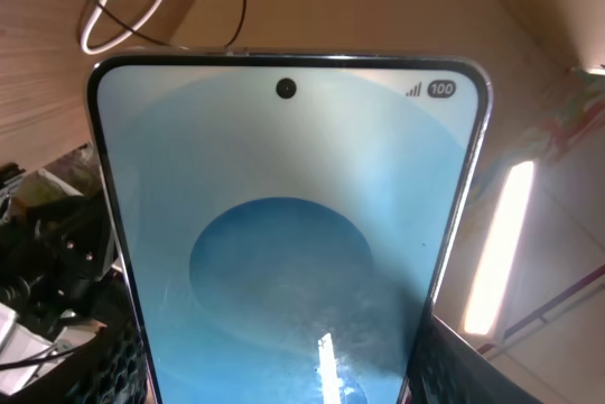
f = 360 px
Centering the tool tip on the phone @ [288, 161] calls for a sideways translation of 0.3 centimetres right.
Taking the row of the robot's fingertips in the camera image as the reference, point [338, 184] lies above it.
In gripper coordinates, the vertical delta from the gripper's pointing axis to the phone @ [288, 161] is 4.9 centimetres up.
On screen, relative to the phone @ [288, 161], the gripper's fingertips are lower.
